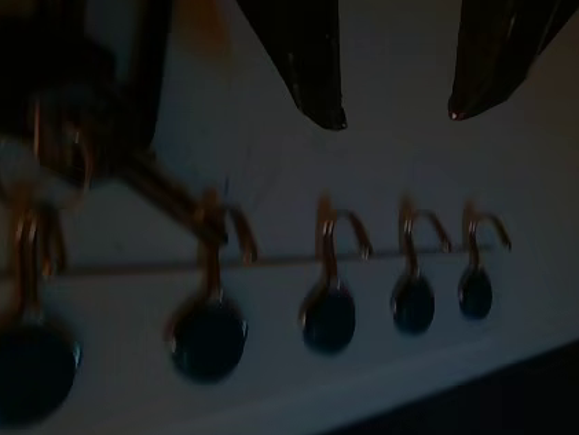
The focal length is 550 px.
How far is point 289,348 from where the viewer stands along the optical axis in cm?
14.7

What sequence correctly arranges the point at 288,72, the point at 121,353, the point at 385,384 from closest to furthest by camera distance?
the point at 288,72 → the point at 121,353 → the point at 385,384

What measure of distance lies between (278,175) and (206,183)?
0.02 metres

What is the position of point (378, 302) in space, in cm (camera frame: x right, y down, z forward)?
(2.8, 2.6, 16.7)

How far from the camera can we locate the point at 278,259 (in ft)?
0.47

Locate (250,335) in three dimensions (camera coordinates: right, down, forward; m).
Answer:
(-0.009, 0.029, 0.139)

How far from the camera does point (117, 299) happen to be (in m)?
0.12

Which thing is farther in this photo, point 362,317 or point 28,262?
point 362,317

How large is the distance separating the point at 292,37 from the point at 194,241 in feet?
0.21

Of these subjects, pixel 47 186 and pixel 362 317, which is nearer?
pixel 47 186

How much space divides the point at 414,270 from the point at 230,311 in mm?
69

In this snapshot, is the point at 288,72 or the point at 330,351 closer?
the point at 288,72

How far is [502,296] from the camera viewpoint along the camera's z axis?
0.21m

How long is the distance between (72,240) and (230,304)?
0.04m

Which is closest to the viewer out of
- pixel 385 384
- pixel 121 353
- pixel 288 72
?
pixel 288 72

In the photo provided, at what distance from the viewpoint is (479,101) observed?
9.1cm

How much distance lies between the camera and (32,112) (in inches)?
3.85

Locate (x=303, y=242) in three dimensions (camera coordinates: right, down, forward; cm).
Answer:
(0.4, 0.7, 14.8)

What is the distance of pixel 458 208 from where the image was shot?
7.45 inches

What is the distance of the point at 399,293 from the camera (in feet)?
0.57

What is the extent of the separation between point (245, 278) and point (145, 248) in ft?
0.09

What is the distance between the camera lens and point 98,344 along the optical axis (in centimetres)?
11.7

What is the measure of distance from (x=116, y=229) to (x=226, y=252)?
0.03 metres
